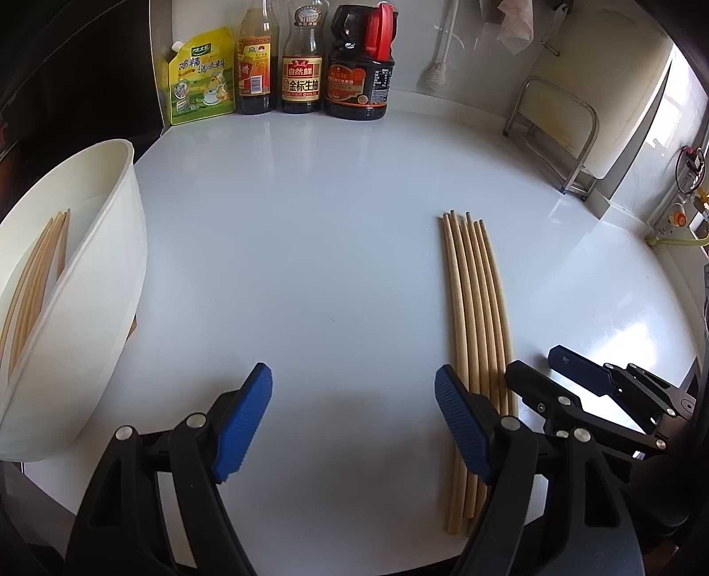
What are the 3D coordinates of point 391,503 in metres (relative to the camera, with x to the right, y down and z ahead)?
(0.019, 0.103, 0.106)

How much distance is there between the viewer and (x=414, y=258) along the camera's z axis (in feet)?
0.64

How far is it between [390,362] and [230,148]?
30.8cm

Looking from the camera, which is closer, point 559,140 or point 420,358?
point 420,358

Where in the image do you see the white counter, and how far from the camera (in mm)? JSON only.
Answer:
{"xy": [309, 247], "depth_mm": 191}

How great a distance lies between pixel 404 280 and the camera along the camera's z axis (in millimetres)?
184

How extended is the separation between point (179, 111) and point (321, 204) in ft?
1.26

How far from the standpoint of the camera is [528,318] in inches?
7.02

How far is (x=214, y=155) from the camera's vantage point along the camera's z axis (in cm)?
26.3

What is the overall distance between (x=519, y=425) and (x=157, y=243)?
0.844ft

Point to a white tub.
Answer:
[102,283]

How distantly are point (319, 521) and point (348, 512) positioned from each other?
0.01 meters

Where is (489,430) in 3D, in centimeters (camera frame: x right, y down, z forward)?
(4.3, 4.2, 7.0)

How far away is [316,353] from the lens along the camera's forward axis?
148 millimetres

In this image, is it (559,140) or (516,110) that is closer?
(559,140)

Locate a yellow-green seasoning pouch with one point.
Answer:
[202, 77]

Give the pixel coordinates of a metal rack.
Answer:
(594, 134)

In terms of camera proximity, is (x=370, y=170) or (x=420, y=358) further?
(x=370, y=170)

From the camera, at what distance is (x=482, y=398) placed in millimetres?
86

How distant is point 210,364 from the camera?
0.14m

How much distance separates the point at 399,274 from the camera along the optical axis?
0.19 m
